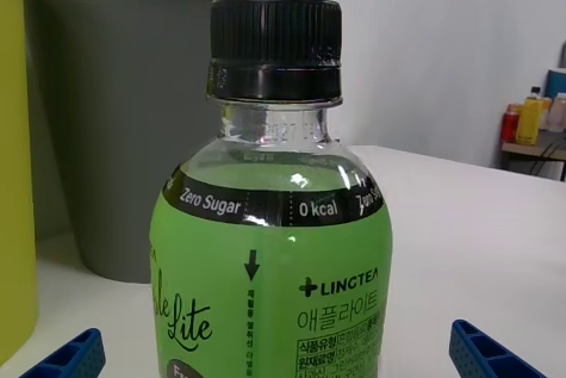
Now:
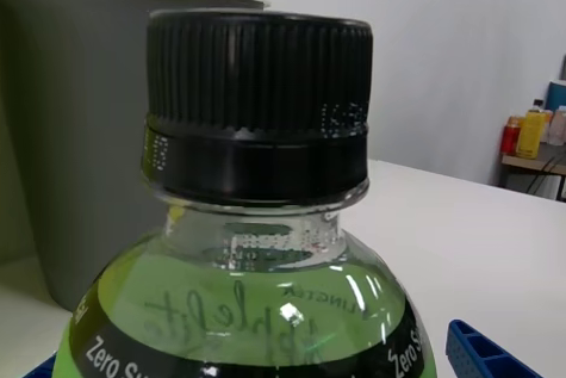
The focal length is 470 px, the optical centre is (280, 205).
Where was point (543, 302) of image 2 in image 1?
[529, 263]
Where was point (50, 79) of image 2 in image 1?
[87, 69]
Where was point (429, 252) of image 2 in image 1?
[425, 224]
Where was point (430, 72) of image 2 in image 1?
[427, 61]
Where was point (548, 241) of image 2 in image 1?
[537, 213]
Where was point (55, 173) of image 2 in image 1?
[90, 152]
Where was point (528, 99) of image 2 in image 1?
[526, 88]
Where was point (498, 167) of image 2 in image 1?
[499, 154]
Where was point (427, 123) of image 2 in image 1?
[425, 111]
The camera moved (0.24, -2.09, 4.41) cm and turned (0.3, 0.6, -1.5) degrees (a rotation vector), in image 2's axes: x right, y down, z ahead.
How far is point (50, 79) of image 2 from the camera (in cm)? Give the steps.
In image 1: (87, 69)
Lens distortion: small
Corrected for the turn = (87, 69) rotated by (-0.3, -0.6, 1.5) degrees = (85, 66)
Parallax in x = 85 - 50 = 35 px
Pixels from centre = 85 - 280 = -195 px
Depth = (focal length × move right - pixels from centre × move ahead) / parallax = (470 × 0.24 - (-195) × 4.41) / 35 = (112.8 - (-859.95)) / 35 = 972.75 / 35 = 27.8 cm
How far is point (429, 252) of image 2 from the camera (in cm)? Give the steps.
In image 1: (425, 224)
Lens distortion: small
Corrected for the turn = (425, 224) rotated by (-0.3, -0.6, 1.5) degrees = (419, 230)
Parallax in y = 230 - 252 = -22 px
Pixels from centre = 230 - 205 = 25 px
Depth = (focal length × move down - pixels from centre × move ahead) / parallax = (470 × (-2.09) - 25 × 4.41) / (-22) = (-982.3 - 110.25) / (-22) = -1092.55 / (-22) = 49.7 cm
